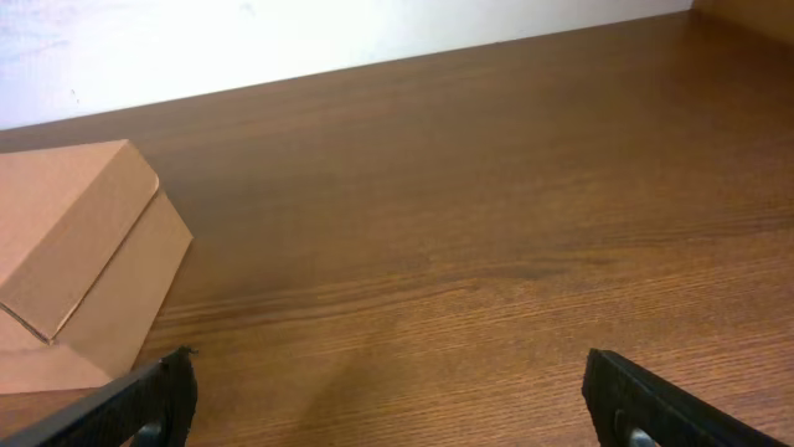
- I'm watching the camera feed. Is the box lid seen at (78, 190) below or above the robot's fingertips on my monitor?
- In the 2D image, the box lid seen at (78, 190) is above the robot's fingertips.
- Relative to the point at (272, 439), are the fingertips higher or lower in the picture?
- In the picture, the fingertips appear higher than the point at (272, 439).
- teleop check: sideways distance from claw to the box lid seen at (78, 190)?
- Estimate: 0.189 metres to the left.
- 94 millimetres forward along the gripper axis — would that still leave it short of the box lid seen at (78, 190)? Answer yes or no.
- Yes.
